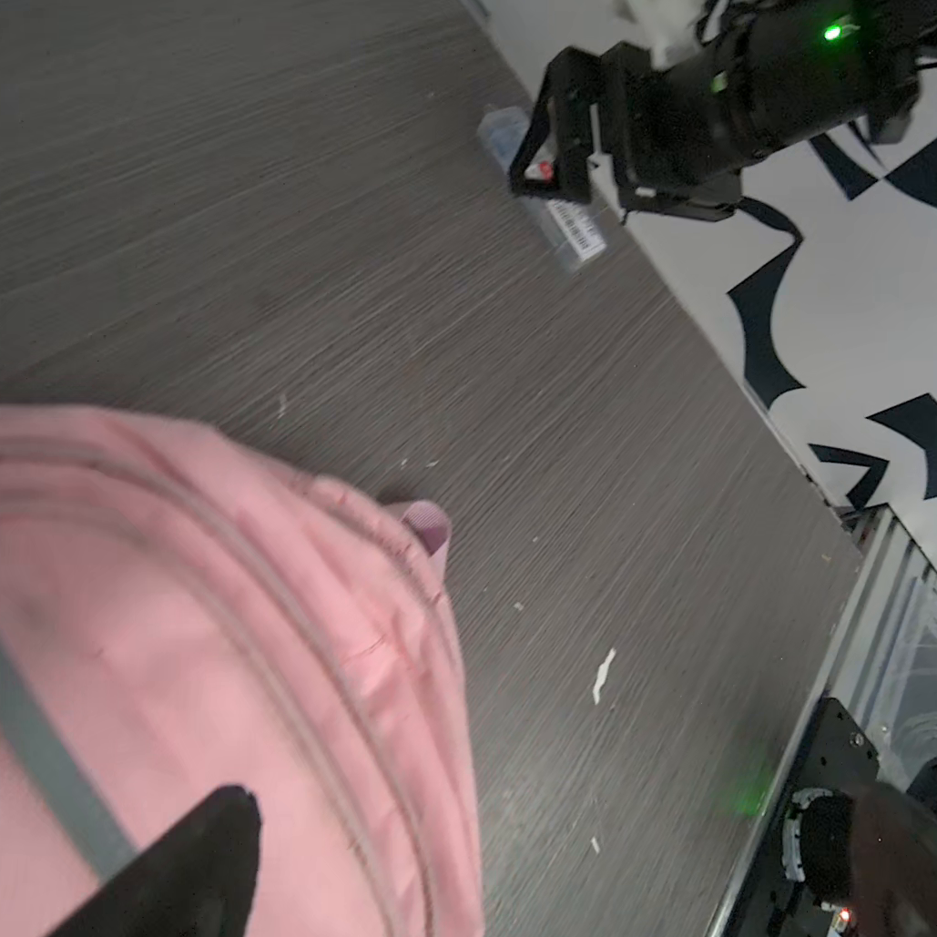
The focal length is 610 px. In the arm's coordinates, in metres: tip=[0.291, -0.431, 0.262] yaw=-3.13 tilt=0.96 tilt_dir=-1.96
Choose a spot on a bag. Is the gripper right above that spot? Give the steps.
Bag: at (218, 661)
Where the gripper would land: (326, 780)
Gap right in the picture ≈ -0.042 m
Gap up in the picture ≈ 0.035 m
Picture right, in the arm's axes = (cos(yaw), sin(yaw)) = (cos(-3.13), sin(-3.13)) = (-1.000, -0.012)
Picture up, in the arm's axes = (-sin(yaw), cos(yaw)) = (0.012, -1.000)
Move = gap right · picture right + gap up · picture up = -0.042 · (-1.000, -0.012) + 0.035 · (0.012, -1.000) = (0.042, -0.034) m
New position = tip + move = (0.291, -0.431) + (0.042, -0.034) = (0.333, -0.465) m
Distance to move = √(0.042² + (-0.034)²) = 0.054 m
Lined up (within 0.02 m)? 0.054 ≥ 0.02, so no
